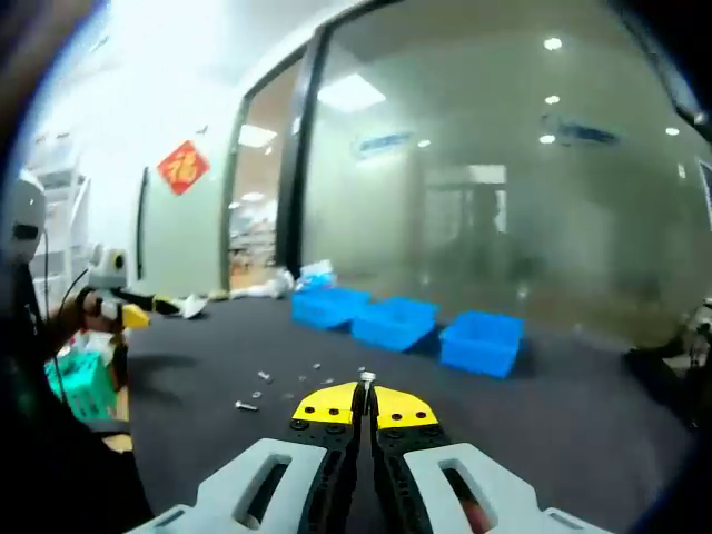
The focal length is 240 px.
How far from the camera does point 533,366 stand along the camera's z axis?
29.8 centimetres

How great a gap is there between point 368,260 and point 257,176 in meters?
1.201

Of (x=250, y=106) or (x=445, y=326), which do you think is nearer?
(x=445, y=326)

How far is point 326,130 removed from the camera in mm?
870

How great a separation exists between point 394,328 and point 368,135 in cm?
69.1

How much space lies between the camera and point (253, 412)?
20.4 centimetres

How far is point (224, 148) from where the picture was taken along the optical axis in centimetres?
141.4

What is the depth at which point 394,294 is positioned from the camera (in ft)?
2.442

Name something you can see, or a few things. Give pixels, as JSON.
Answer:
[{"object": "green basket", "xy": [78, 384]}, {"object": "small screw", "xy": [367, 377]}]

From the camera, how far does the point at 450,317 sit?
1.925ft

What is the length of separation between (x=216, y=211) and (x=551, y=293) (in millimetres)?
1981

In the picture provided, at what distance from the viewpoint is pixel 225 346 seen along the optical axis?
1.134ft

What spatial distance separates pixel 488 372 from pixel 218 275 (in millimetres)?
1848

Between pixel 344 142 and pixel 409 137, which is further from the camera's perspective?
pixel 344 142

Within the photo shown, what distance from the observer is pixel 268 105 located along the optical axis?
1296mm

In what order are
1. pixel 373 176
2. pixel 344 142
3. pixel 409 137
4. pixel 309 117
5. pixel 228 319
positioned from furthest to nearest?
pixel 309 117
pixel 344 142
pixel 373 176
pixel 409 137
pixel 228 319

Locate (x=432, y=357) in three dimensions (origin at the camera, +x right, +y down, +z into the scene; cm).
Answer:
(10.6, 13.7, 36.3)

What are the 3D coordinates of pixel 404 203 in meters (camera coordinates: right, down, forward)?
(0.111, -0.218, 0.692)
